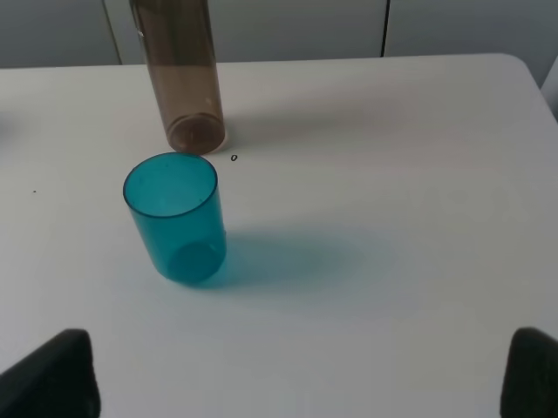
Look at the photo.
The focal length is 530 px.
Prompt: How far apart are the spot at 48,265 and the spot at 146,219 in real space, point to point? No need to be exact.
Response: Roughly 6 inches

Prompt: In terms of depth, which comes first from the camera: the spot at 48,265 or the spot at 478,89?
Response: The spot at 48,265

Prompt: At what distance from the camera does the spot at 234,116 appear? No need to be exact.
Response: Roughly 24 inches

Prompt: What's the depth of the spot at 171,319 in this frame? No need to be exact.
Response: Roughly 17 inches

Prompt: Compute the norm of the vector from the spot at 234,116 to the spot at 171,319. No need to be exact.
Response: Roughly 10 inches

